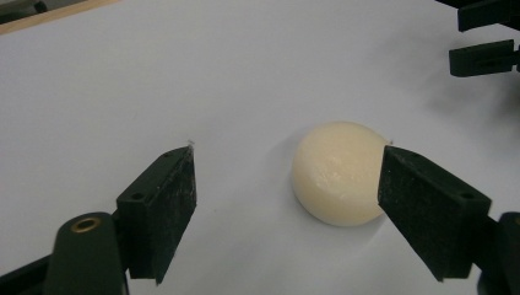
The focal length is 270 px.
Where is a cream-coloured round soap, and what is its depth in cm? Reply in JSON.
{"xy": [337, 172], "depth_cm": 15.2}
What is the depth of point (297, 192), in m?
0.165
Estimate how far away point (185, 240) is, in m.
0.160
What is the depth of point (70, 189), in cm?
17.7
